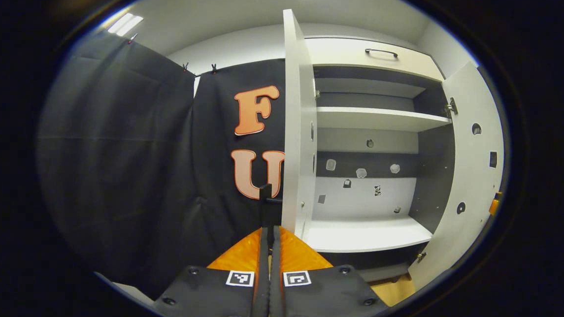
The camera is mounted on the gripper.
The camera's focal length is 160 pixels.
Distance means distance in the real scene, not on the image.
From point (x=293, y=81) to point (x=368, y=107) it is sixty-two centimetres.
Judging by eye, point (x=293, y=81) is thirteen centimetres from the camera.
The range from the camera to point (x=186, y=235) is seventy-five centimetres.
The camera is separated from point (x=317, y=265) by seven centimetres.
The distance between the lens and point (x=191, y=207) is eighty-two centimetres.
